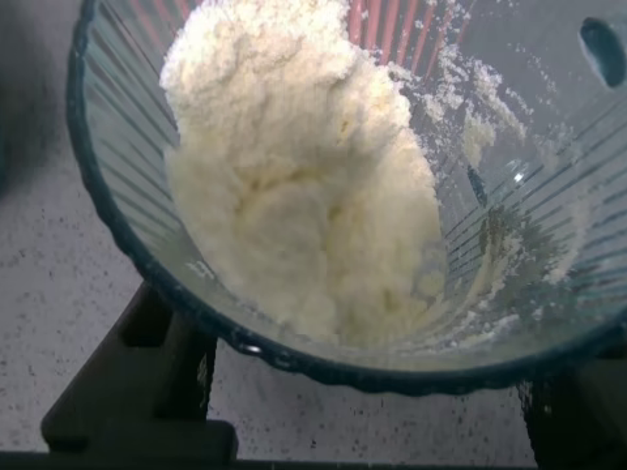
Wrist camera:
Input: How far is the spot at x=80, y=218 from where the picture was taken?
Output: 11.0 in
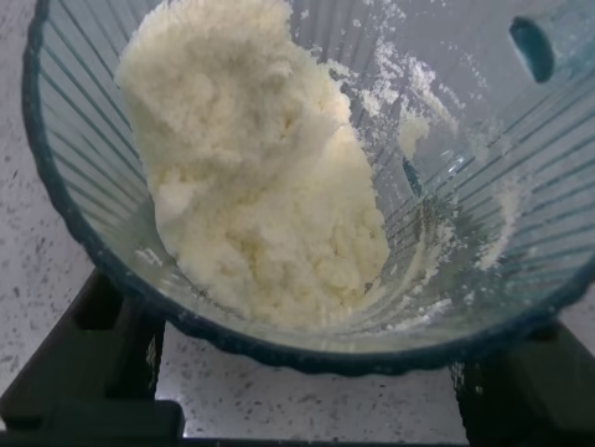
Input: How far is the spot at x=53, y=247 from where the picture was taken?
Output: 7.2 in
